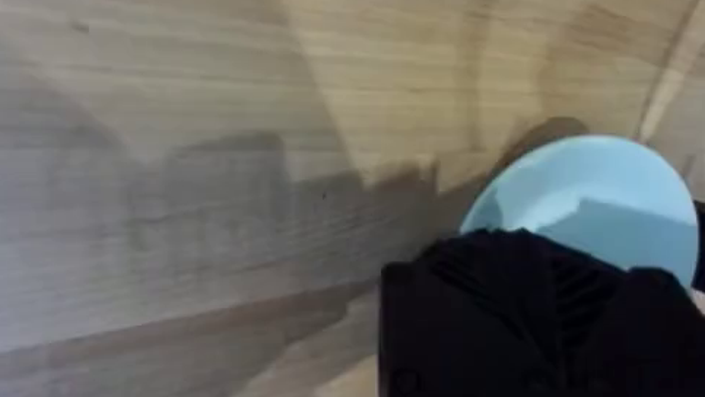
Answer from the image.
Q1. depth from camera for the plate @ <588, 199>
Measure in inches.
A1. approximately 7.8 inches

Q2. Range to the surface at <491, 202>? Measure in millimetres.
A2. approximately 194 millimetres

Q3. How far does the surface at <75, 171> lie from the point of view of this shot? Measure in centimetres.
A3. approximately 11.0 centimetres

